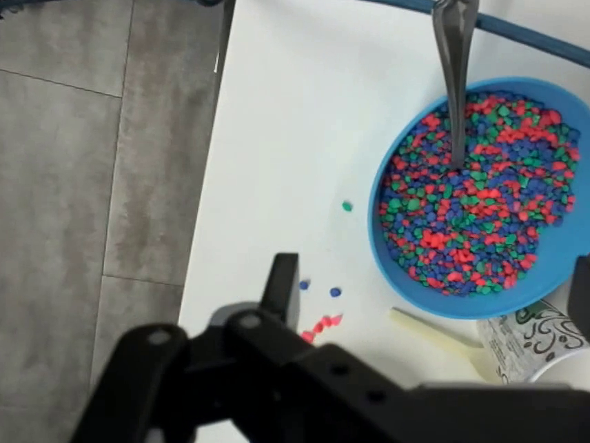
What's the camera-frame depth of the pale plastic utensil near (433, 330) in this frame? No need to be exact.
about 0.44 m
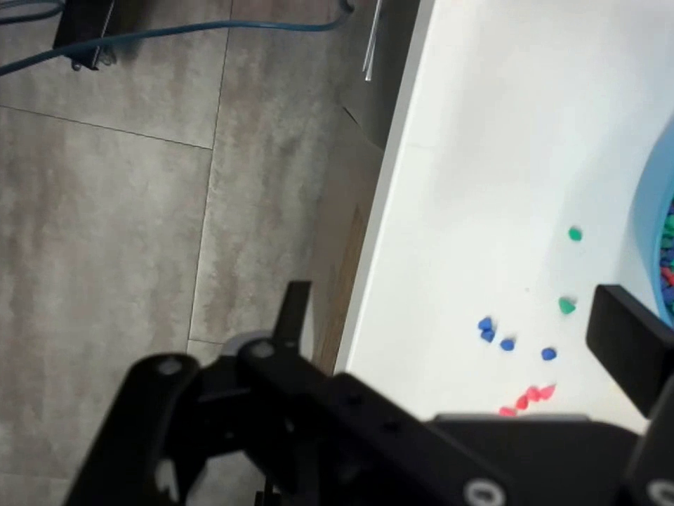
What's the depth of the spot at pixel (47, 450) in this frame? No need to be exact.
about 1.38 m
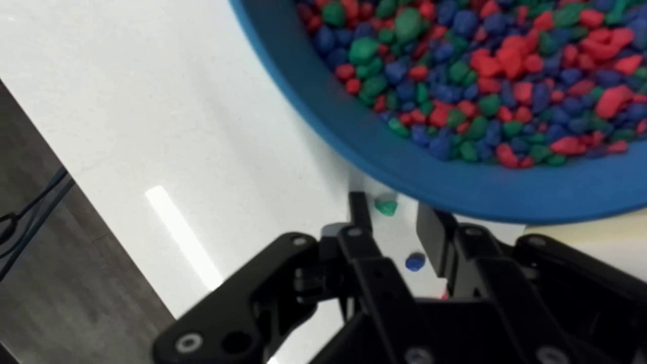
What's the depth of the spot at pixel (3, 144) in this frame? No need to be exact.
about 1.06 m
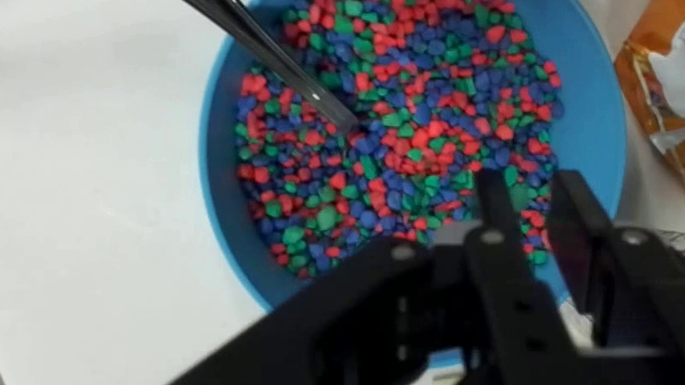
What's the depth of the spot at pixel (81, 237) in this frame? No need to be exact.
about 0.29 m
